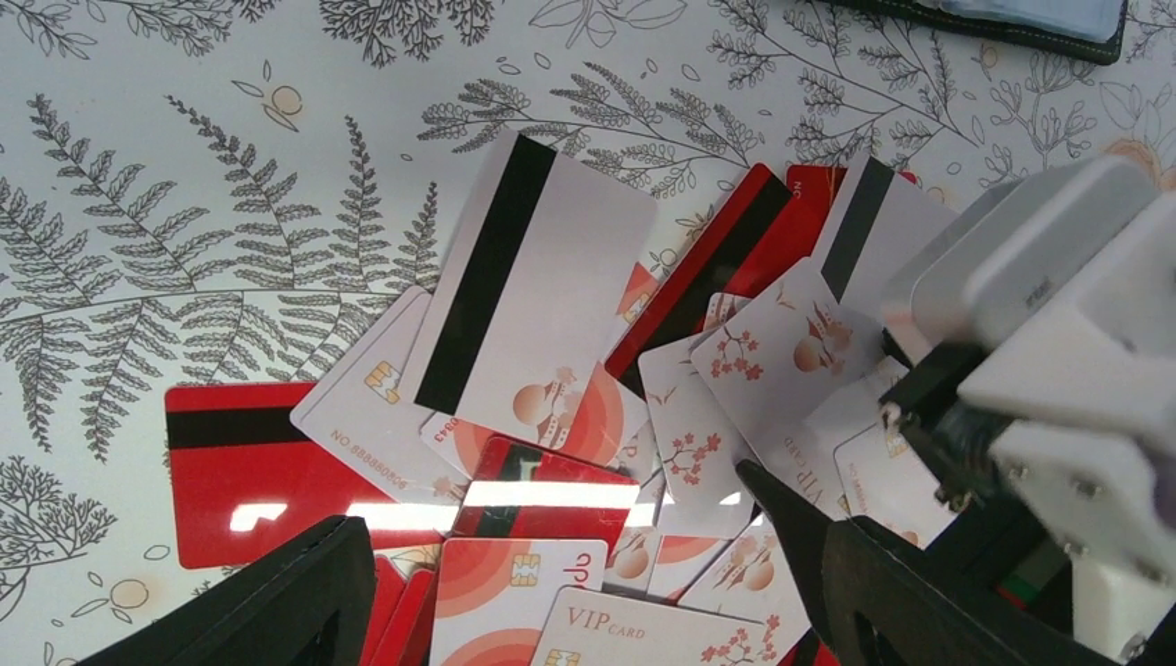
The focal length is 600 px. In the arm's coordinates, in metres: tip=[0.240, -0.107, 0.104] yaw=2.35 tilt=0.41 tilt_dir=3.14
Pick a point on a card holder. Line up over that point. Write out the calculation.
Card holder: pixel (1035, 38)
Spot straight below the gripper: (510, 400)
Error right in the picture ≈ 0.193 m
Error up in the picture ≈ 0.120 m
Picture right, in the arm's axes = (cos(yaw), sin(yaw)) = (cos(2.35), sin(2.35)) = (-0.703, 0.711)
Picture up, in the arm's axes = (-sin(yaw), cos(yaw)) = (-0.711, -0.703)
Move = error right · picture right + error up · picture up = 0.193 · (-0.703, 0.711) + 0.120 · (-0.711, -0.703) = (-0.221, 0.053) m
New position = tip + move = (0.240, -0.107) + (-0.221, 0.053) = (0.019, -0.054) m
Length of the move = √((-0.221)² + 0.053²) = 0.227 m
Lined up to begin with (within 0.02 m)? 0.227 ≥ 0.02, so no
